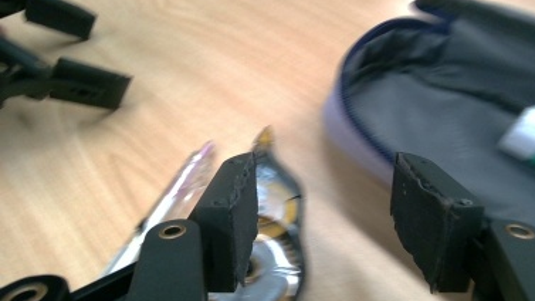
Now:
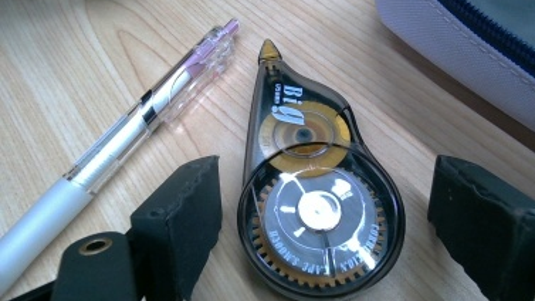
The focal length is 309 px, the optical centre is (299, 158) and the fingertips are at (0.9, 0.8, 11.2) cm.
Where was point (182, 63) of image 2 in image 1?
[173, 183]
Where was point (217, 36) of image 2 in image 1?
[198, 160]
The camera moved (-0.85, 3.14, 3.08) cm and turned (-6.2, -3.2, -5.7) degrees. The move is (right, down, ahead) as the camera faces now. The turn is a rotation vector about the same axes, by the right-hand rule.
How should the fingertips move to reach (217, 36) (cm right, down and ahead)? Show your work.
Match in image 1: (198, 160)
Lens distortion: small
Corrected for the turn = (198, 160) rotated by (6.2, 3.2, 5.7) degrees = (218, 118)
Disparity in y = 118 - 36 = 82 px
Pixels from centre = 118 - 158 = -40 px
Depth = (focal length * move down - pixels from centre * move ahead) / disparity = (309 * 3.14 - (-40) * 3.08) / 82 = (970.26 - (-123.2)) / 82 = 1093.46 / 82 = 13.3 cm
Right of the camera = (x - centre x) * depth / focal length = (217 - 299) * 13.3 / 309 = -3.5 cm
Down from the camera = (y - centre y) * depth / focal length = (36 - 158) * 13.3 / 309 = -5.3 cm
From the fingertips = (right, down, depth) - fingertips = (-3.5, -5.3, 13.3) - (0.9, 0.8, 11.2) = (-4.4, -6.1, 2.1) cm
Between the fingers? no
